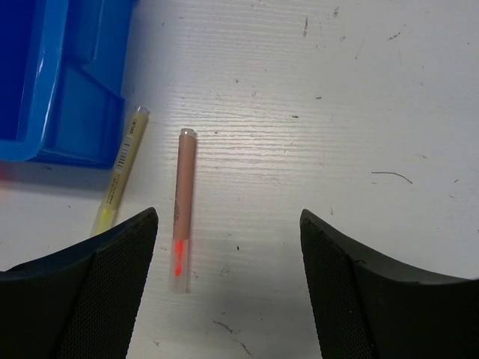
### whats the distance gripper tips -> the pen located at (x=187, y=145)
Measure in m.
0.084

